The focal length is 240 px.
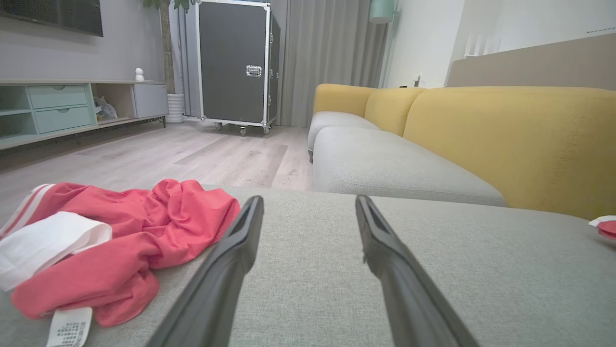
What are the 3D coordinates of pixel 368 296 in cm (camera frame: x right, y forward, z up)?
(6.1, 23.4, -11.3)

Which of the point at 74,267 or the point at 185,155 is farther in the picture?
the point at 185,155

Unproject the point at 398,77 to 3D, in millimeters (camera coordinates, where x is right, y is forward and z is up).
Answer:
(1065, 2745, 1256)

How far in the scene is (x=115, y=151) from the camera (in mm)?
1778

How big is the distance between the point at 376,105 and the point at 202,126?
2.155 m

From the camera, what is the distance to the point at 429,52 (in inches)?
79.50

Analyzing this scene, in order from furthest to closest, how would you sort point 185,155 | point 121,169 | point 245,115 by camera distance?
point 245,115 → point 185,155 → point 121,169

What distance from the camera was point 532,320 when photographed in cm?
21.9

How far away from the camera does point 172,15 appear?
2991 mm

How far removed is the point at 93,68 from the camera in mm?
2072

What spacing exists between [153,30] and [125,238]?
143.68 inches

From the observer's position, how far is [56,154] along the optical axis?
158.0cm

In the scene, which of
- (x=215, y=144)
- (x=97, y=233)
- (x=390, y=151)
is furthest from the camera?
(x=215, y=144)

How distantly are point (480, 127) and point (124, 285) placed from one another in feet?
3.858

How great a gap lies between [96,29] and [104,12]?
11.76 inches

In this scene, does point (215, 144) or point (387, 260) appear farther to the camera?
point (215, 144)

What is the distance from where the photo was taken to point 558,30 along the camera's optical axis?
1153 millimetres

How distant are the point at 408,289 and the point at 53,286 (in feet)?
0.797

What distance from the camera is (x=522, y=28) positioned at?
138.5 cm

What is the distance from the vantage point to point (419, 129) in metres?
1.456

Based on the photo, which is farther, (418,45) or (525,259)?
(418,45)

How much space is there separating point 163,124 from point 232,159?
4.890 feet

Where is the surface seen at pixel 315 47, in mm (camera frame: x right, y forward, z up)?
(116, 3368, 1965)
